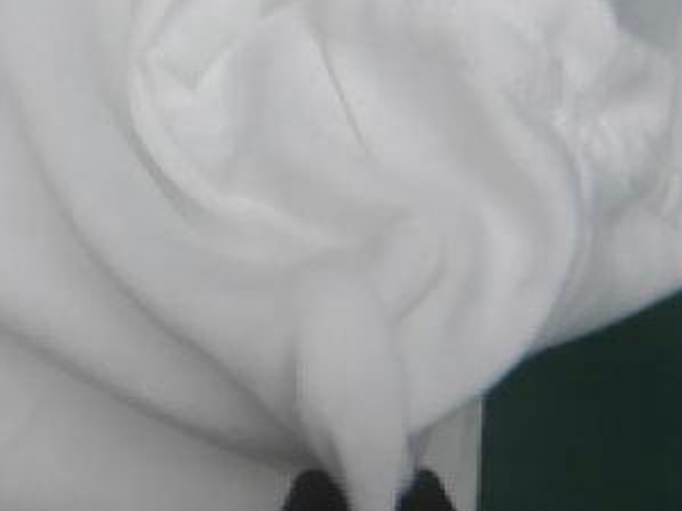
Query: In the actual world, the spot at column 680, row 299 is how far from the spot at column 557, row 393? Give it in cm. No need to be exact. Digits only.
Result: 3
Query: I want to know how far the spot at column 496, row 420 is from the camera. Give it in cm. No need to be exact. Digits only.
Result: 23
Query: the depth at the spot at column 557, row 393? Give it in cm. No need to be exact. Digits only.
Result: 23
